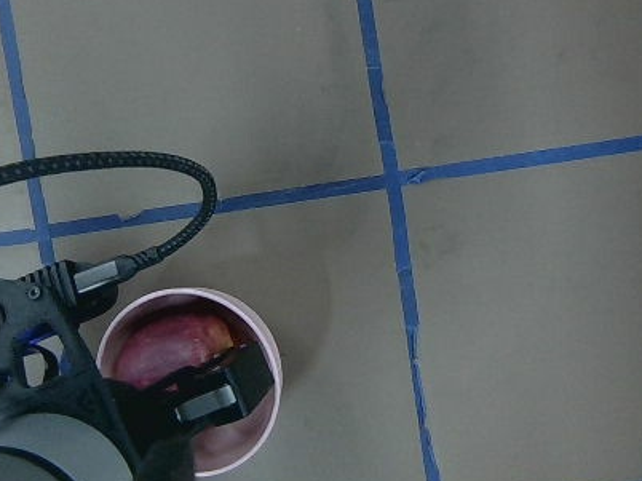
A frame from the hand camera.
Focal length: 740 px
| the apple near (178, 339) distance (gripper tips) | 33.1 centimeters. |
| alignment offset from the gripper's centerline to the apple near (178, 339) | Left 12.9 centimeters and down 7.0 centimeters. |
